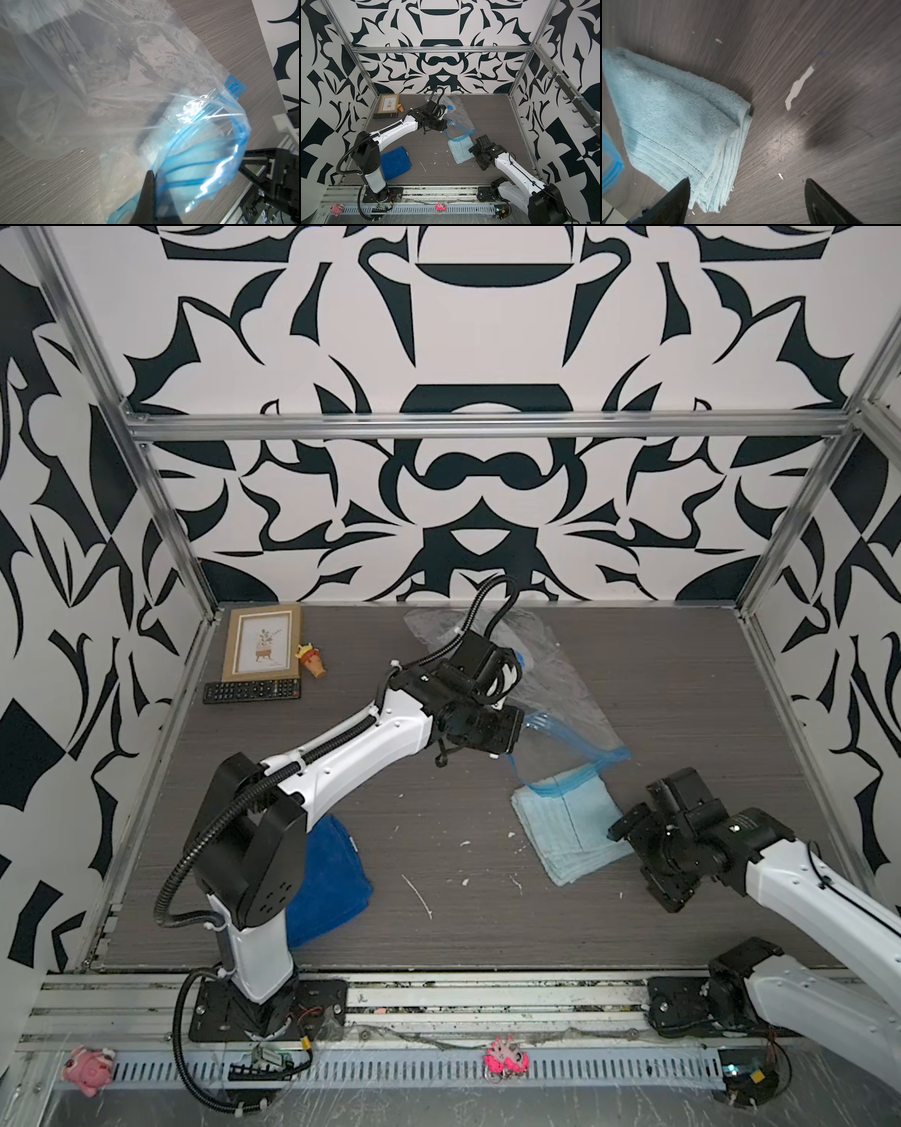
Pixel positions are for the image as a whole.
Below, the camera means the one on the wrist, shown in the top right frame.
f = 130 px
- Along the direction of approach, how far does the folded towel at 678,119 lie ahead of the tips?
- 4.6 cm in the pointing direction.
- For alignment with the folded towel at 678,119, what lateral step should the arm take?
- Looks like 7.2 cm to the left.
